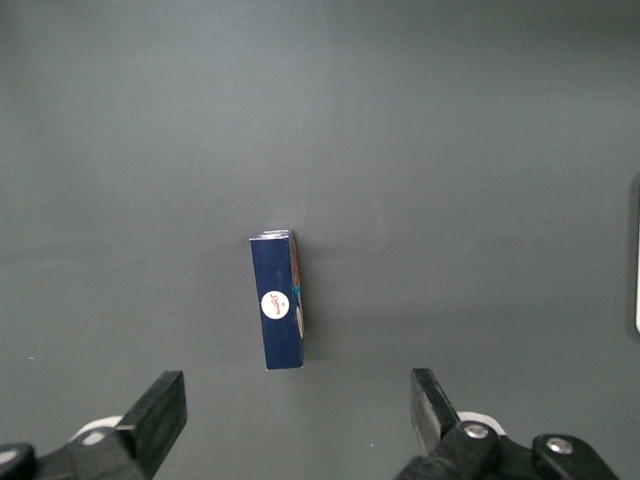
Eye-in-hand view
Query: Work out how far the round white logo seen at (277, 312) is from the camera's viewpoint.
Result: 44.8 centimeters.
Query: Quick one: depth of the point at (565, 96)?
Result: 54.0 centimeters.
Query: depth of the point at (427, 38)
Result: 52.9 centimeters.
Query: The point at (250, 358) is how far from the camera?
Result: 57.3 centimeters.
Query: How far off is the point at (351, 352) from whoever took this picture?
Result: 57.4 centimeters.
Query: I'm wondering how far the round white logo seen at (277, 312) is from the point at (565, 96).
Result: 49.5 centimeters.
